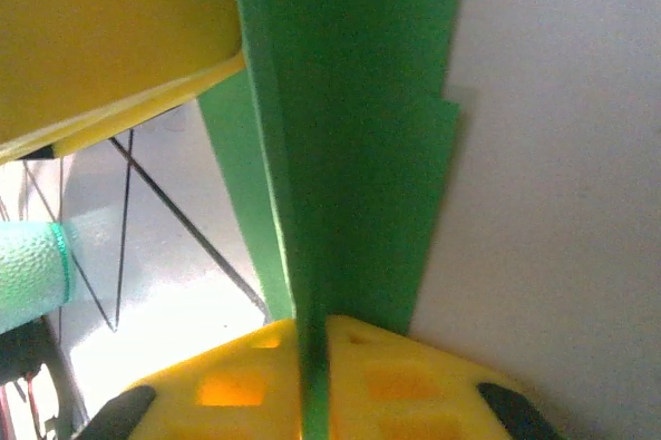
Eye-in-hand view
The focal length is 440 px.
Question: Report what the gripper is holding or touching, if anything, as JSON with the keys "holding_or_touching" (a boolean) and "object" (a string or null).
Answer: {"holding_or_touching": true, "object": "green flat-sided object"}

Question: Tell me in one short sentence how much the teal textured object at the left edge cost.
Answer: I can't tell what the teal object cost from a photo.

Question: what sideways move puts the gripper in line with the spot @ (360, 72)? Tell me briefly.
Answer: Around 8mm to the right.

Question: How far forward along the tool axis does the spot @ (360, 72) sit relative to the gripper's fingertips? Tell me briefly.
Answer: About 13mm along the axis.

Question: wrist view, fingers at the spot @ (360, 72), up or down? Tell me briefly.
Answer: Go up to aim at the spot @ (360, 72).

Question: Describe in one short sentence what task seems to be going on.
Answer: The gripper seems to be picking up or moving a green object, though its goal isn't clear.

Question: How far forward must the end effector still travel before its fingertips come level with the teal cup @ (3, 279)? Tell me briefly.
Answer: It's 125mm.

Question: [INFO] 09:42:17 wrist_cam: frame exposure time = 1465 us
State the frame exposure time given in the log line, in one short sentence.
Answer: The frame exposure time is 1465 us.

